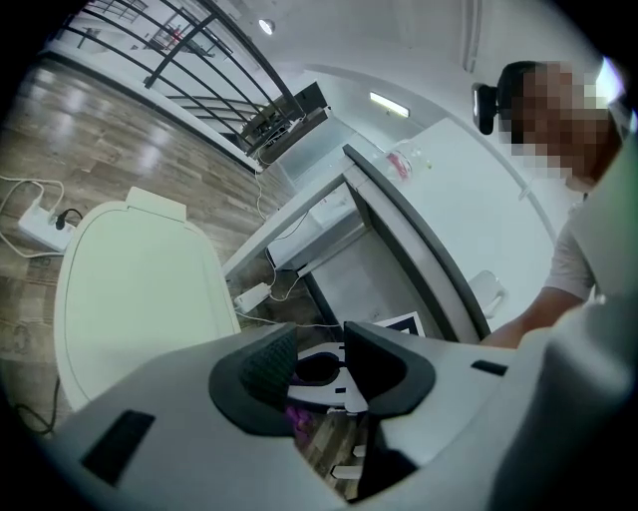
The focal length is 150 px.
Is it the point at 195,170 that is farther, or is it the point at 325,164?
the point at 325,164

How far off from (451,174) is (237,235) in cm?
163.5

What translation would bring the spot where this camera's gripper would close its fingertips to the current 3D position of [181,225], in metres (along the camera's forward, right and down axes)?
(0.075, -0.222, -0.092)

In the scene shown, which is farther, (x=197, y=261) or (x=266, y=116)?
(x=266, y=116)

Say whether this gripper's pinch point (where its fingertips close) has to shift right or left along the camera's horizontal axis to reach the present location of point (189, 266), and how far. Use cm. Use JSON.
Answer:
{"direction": "left", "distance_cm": 18.0}

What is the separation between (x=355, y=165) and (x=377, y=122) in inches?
161.20

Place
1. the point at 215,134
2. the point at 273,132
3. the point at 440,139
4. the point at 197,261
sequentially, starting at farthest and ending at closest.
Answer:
the point at 273,132
the point at 215,134
the point at 440,139
the point at 197,261

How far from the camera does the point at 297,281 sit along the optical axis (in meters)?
1.194

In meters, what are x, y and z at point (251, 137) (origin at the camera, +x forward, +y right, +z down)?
(2.460, -1.363, -2.258)

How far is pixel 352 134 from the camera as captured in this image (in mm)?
3555

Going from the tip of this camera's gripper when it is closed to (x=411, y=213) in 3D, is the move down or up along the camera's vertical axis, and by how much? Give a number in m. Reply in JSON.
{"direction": "up", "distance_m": 0.142}

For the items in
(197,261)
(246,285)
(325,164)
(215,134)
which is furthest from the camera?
(325,164)

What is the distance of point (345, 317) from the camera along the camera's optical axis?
110.4 cm

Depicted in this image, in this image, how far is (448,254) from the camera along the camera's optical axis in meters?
0.281

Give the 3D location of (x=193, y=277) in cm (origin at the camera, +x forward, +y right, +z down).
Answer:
(16.1, -16.3, 3.6)

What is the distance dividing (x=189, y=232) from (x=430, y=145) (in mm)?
1673

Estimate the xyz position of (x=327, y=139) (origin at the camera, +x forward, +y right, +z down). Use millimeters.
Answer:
(3795, 219, -3203)

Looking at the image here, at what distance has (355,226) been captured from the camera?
1080 millimetres

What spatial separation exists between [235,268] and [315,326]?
69.8 centimetres

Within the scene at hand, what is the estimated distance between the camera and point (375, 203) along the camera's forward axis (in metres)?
0.389

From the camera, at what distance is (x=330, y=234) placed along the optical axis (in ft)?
3.242

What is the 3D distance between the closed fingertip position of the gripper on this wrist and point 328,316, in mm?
1154

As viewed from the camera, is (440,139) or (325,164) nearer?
(440,139)

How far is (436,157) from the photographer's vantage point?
0.951 meters

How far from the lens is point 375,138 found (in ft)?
10.509

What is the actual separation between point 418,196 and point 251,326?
130.6 cm

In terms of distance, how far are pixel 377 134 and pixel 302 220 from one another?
3.795 m
